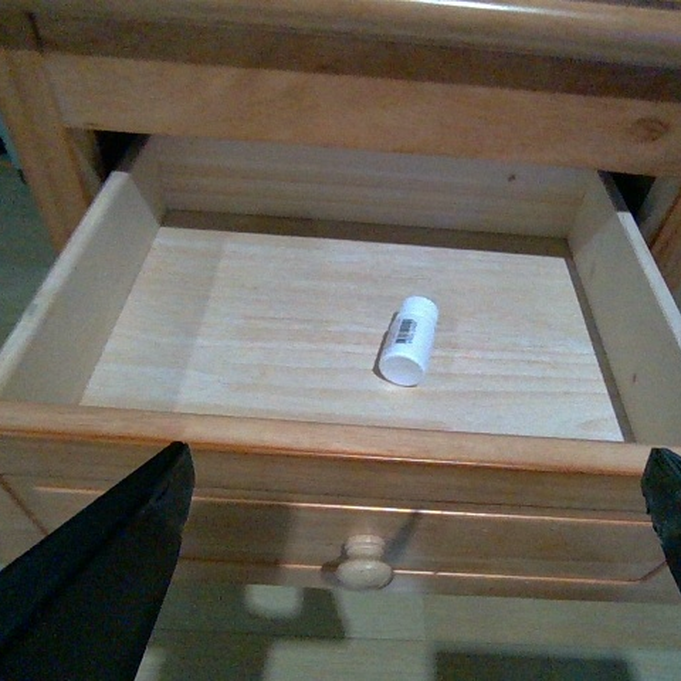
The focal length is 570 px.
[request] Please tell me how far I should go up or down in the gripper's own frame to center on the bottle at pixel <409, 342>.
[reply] 4.0 inches down
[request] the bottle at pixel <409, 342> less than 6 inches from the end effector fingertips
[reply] nope
